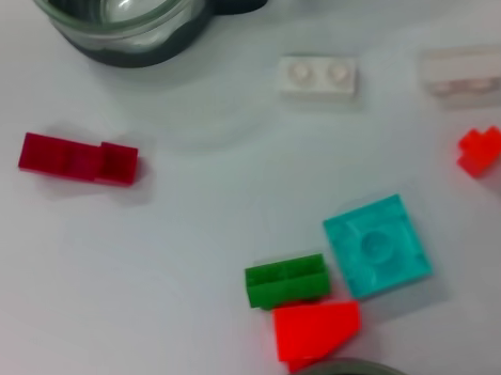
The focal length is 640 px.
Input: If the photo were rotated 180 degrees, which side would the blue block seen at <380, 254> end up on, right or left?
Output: Left
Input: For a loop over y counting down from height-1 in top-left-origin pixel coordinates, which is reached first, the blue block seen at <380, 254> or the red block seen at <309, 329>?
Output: The red block
